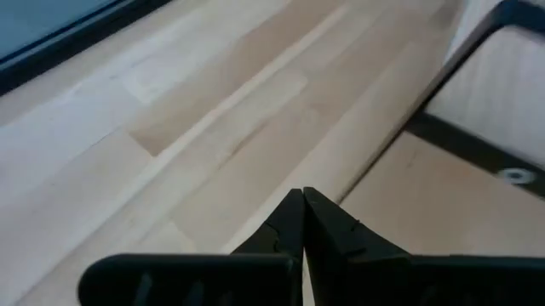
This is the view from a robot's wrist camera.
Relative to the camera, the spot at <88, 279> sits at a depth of 3.5 centimeters.
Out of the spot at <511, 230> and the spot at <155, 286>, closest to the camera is the spot at <155, 286>.
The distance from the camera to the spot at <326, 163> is 23.8 centimeters.
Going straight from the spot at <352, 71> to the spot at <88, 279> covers 29.7 centimeters.
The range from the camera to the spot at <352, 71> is 29.2 centimeters.
